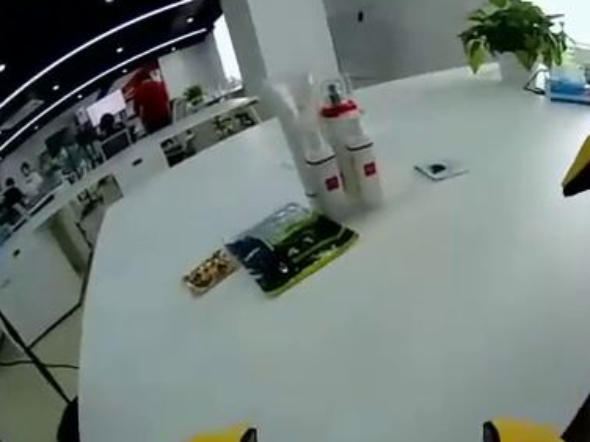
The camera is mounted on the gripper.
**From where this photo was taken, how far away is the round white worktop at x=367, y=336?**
Around 22.6 cm.

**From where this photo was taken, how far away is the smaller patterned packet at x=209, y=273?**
Around 37.3 cm.

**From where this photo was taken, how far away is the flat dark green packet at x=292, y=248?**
Around 35.5 cm.

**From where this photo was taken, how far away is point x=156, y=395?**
Around 23.8 cm.

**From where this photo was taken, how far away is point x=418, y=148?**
Around 52.1 cm.

